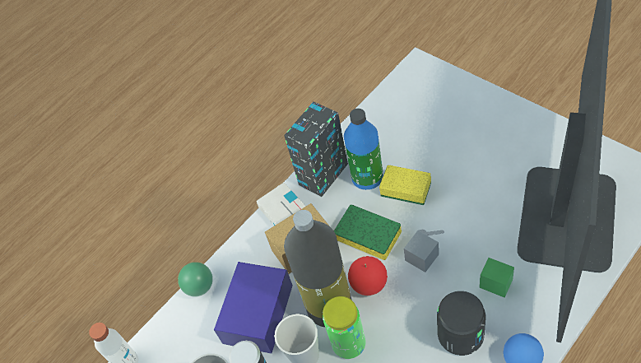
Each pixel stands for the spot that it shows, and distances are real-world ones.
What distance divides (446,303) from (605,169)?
480 mm

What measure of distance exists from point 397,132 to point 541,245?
40.1 cm

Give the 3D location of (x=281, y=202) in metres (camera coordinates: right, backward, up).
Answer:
(-0.081, -1.526, -0.042)

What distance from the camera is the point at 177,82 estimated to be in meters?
2.88

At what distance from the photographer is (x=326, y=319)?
4.077ft

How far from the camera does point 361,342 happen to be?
1.31m

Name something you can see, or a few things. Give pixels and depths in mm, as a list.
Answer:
- ball [523,353]: 1236 mm
- block [496,277]: 1337 mm
- jar [344,327]: 1233 mm

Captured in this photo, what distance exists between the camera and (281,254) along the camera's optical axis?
4.597 ft

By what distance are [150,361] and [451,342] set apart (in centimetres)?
55.9

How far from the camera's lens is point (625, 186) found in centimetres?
146.4

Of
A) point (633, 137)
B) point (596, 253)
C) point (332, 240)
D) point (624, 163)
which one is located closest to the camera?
point (332, 240)

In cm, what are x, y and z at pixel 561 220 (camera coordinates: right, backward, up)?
(45.4, -140.3, -7.3)

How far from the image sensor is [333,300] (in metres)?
1.26

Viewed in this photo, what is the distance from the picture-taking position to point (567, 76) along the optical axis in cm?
261.6

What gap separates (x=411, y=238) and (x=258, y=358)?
37.9 cm

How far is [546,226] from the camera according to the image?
1.43 meters

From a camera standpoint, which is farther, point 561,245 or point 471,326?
point 561,245

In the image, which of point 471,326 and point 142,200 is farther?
point 142,200
